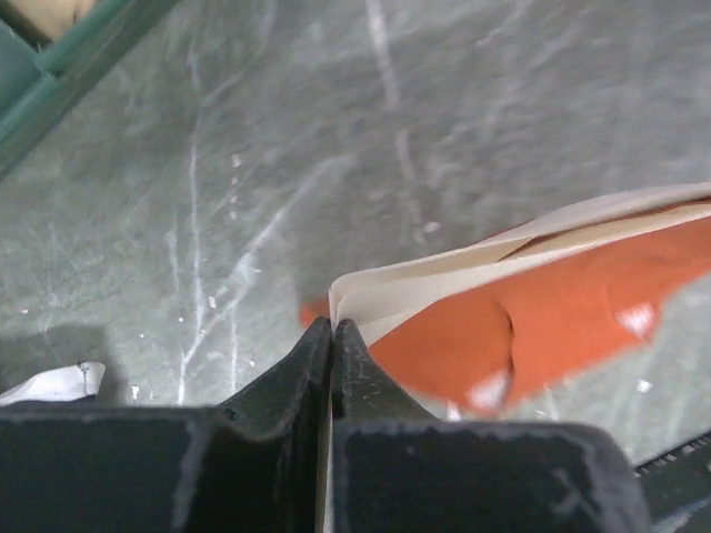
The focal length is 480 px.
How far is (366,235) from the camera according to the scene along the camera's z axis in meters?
0.302

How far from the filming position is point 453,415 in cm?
34.7

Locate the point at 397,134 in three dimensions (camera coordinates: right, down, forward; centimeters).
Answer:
(2.6, -8.1, 29.7)

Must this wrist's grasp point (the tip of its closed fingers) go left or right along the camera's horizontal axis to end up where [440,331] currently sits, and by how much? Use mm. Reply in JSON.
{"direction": "right", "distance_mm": 63}

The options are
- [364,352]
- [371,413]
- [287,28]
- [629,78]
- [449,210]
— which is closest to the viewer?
[371,413]

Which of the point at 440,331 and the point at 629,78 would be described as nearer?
the point at 440,331

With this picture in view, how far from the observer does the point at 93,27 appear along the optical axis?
17.1cm

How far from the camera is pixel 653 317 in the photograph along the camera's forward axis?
1.263 feet

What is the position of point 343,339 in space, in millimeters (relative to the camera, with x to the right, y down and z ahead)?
(-3, 18, 120)

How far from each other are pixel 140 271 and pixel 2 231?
68 millimetres

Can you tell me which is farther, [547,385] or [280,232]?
[547,385]

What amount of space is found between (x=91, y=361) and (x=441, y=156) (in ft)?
0.792

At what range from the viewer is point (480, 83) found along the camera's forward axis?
12.11 inches

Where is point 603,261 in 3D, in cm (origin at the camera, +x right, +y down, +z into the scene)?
(17.4, -0.3, 33.5)

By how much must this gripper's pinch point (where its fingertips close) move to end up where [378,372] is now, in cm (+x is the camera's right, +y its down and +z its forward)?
(1.1, 0.3, -5.1)

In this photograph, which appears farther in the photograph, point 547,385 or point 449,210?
point 547,385

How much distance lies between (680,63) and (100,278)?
42.2 centimetres

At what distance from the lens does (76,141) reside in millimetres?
246

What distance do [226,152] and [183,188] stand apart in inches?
1.21

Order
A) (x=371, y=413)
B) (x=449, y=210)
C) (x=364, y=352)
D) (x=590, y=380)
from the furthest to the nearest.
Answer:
(x=590, y=380) > (x=449, y=210) > (x=364, y=352) > (x=371, y=413)

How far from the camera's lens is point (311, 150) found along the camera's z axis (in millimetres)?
283

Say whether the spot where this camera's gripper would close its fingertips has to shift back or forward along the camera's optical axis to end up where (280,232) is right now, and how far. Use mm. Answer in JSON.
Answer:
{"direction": "forward", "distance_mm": 137}

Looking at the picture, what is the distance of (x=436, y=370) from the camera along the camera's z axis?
33.1 cm

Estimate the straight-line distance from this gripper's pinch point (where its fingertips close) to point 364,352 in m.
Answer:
0.039

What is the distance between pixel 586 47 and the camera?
0.326 meters

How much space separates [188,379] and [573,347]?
10.78 inches

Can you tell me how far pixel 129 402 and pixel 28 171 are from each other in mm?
137
